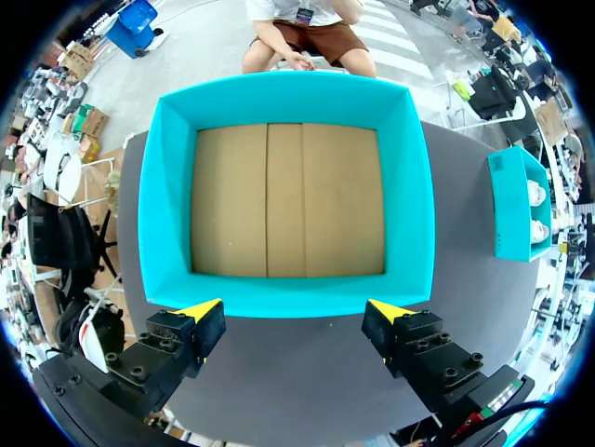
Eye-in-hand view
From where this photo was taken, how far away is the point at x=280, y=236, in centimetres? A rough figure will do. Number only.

33

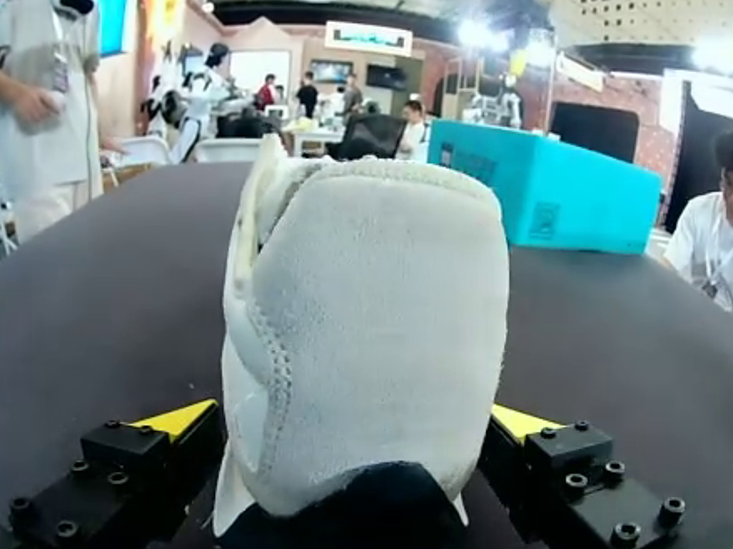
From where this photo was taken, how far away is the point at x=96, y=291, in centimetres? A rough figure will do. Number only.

23

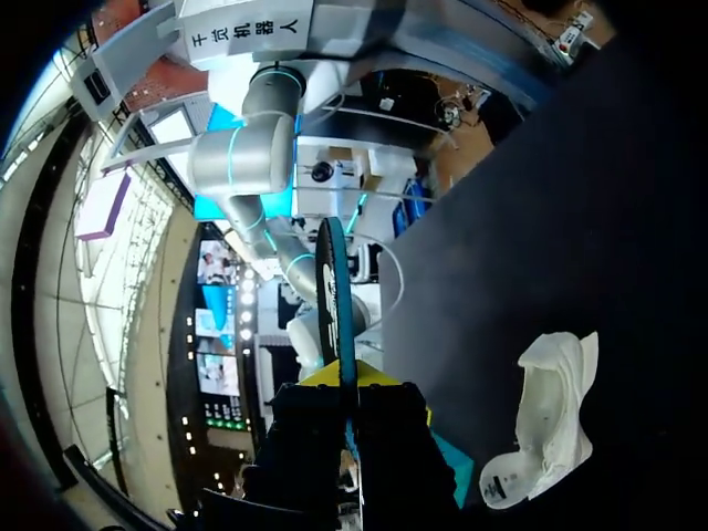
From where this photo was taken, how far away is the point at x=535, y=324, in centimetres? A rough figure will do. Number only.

28

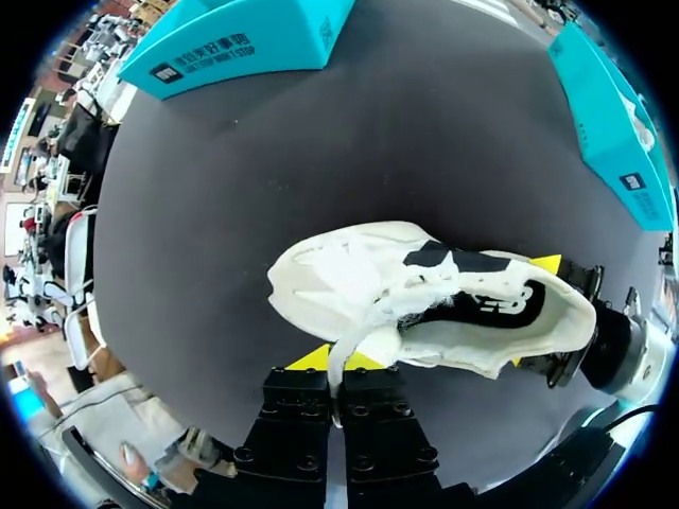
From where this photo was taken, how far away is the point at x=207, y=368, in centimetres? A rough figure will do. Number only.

27

